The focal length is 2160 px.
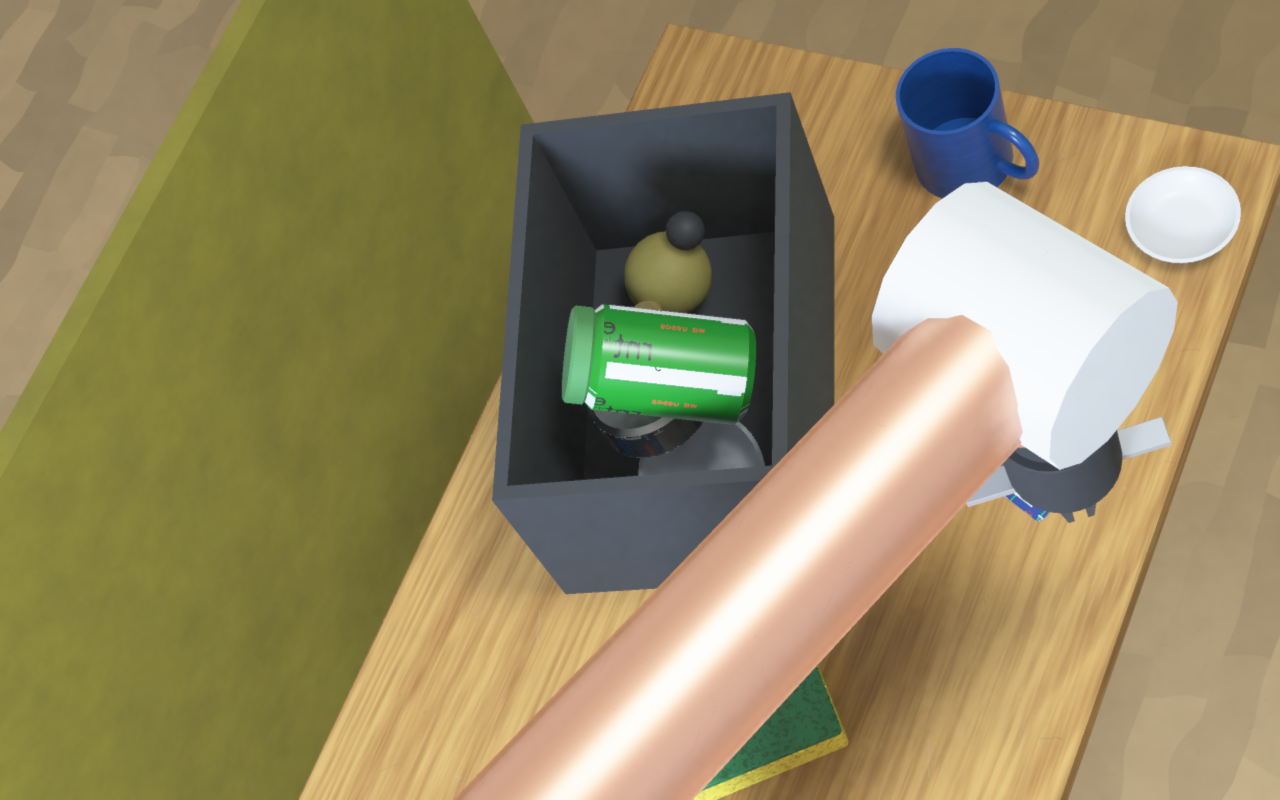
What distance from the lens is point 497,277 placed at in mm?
2108

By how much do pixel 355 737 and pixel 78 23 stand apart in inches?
75.59

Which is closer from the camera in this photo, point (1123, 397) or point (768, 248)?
point (1123, 397)

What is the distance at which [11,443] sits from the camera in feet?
5.023

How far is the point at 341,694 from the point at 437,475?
23.0cm

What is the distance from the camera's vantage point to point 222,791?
1.889 metres

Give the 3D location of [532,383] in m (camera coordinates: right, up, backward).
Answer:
(-0.075, 0.012, -1.516)

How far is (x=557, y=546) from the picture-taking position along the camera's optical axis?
59.25 inches

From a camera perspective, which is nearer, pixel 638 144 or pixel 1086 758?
pixel 638 144

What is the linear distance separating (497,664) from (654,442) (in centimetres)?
20.5

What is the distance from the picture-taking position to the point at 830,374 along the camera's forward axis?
159.0 centimetres

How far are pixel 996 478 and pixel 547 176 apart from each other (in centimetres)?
47.1

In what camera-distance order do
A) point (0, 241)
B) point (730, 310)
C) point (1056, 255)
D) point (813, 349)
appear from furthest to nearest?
point (0, 241)
point (730, 310)
point (813, 349)
point (1056, 255)

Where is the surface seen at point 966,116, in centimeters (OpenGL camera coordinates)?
(25.3, 21.9, -167.3)

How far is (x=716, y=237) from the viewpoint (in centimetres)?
168.6

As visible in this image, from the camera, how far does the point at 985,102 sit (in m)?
1.643

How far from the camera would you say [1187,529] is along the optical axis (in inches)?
94.71

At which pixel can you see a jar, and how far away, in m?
(659, 363), 1.446 m

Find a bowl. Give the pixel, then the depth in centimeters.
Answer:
(1183,214), 158.8 centimeters
